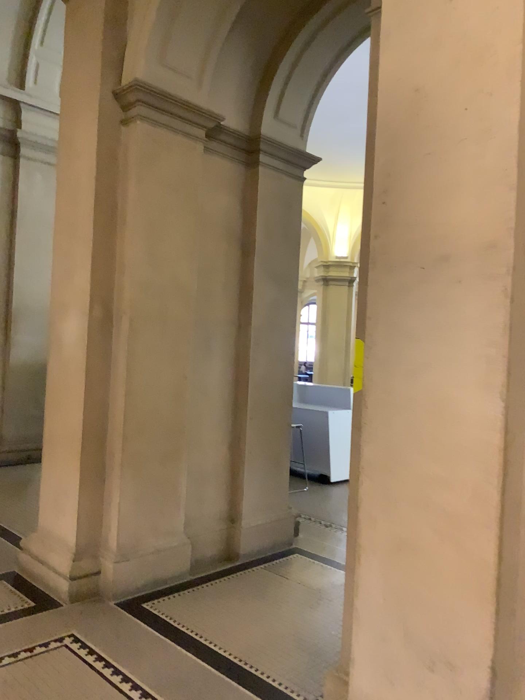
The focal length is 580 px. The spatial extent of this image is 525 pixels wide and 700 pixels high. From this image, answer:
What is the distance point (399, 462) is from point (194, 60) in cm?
309

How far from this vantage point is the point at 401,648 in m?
2.02

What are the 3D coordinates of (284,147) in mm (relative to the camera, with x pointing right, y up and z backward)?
(181, 1535, -4594)

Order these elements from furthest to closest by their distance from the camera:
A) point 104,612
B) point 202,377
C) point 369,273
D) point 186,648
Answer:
point 202,377
point 104,612
point 186,648
point 369,273

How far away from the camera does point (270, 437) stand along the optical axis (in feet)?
15.2

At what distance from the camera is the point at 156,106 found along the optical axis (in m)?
3.74

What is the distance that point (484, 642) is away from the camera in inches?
72.1

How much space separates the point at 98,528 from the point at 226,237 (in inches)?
87.9

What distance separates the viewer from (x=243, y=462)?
4539 mm

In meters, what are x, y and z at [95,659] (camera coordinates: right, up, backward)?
(-0.83, -1.58, -2.90)

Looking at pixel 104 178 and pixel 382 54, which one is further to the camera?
pixel 104 178

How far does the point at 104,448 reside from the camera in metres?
3.79

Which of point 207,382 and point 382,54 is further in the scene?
point 207,382

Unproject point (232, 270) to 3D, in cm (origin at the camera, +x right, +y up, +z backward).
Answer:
(-22, 55, -447)

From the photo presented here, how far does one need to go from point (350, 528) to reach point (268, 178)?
3.05 m

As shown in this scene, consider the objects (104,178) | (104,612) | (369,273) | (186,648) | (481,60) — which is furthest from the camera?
(104,178)

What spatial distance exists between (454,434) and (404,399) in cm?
22

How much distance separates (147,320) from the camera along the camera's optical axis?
3.77 metres

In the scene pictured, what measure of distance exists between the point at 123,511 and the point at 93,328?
3.93ft

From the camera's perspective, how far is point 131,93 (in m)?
3.68

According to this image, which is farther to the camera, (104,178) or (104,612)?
(104,178)

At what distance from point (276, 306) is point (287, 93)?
64.8 inches

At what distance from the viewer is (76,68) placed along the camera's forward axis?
3.87m
